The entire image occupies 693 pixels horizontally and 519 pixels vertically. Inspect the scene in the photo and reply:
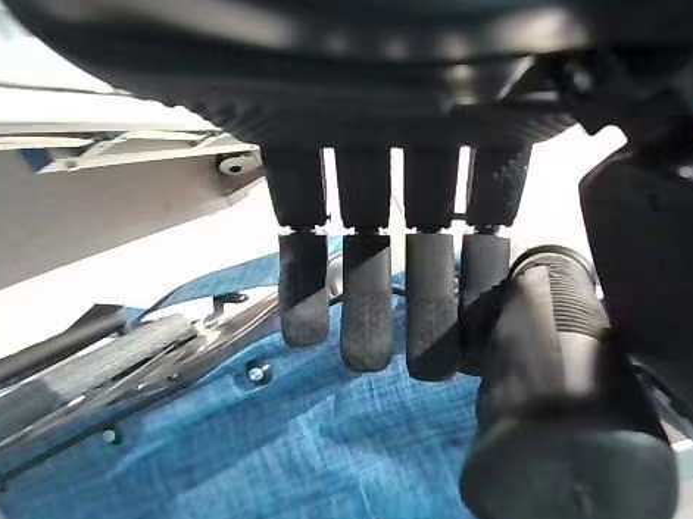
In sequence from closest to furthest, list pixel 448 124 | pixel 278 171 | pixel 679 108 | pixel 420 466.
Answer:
1. pixel 679 108
2. pixel 448 124
3. pixel 278 171
4. pixel 420 466

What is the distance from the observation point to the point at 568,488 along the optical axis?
0.069 metres

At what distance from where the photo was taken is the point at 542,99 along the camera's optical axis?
73 millimetres

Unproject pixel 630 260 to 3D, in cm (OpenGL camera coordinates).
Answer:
(4.1, 0.0, -6.1)

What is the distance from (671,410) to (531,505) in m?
0.029

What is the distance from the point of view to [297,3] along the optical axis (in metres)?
0.055

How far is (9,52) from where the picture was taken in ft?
0.881

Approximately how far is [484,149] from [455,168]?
10mm

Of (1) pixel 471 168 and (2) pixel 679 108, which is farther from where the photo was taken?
(1) pixel 471 168

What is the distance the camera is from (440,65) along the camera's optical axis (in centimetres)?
6.2

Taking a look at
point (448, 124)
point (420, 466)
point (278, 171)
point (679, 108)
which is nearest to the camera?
point (679, 108)

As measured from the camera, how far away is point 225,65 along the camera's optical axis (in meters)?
0.066

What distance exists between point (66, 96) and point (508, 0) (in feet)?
1.144

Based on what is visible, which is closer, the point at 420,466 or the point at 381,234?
the point at 381,234

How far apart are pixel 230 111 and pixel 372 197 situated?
50mm

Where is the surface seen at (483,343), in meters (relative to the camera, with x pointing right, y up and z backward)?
(0.034, -0.021, -0.108)

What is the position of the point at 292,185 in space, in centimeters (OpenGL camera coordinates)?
(-1.4, 1.9, -12.2)

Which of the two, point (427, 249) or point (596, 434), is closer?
point (596, 434)

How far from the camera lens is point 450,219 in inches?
4.60

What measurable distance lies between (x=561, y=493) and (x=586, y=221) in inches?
1.82

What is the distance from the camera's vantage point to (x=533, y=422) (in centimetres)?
7.1

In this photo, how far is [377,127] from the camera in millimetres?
86

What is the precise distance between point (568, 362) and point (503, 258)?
0.142ft
